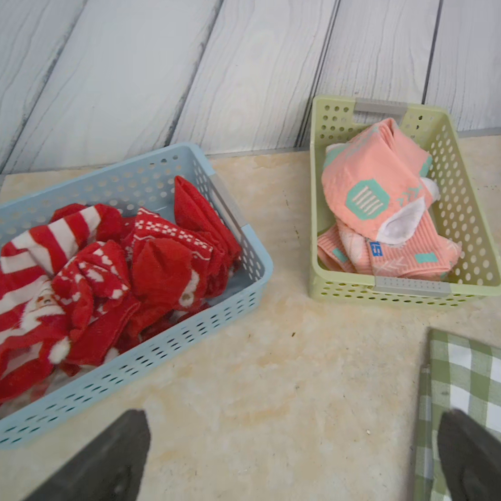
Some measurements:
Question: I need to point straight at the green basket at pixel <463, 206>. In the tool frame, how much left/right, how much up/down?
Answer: right by 23.3 centimeters; down by 4.2 centimeters

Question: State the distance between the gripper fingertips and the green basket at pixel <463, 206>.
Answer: 38.8 centimeters

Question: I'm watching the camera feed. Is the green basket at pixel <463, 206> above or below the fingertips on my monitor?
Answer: above

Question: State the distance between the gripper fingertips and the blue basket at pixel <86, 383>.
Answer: 23.7 centimeters

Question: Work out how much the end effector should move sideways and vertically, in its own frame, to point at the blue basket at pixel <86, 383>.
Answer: left by 16.7 centimeters; down by 12.2 centimeters

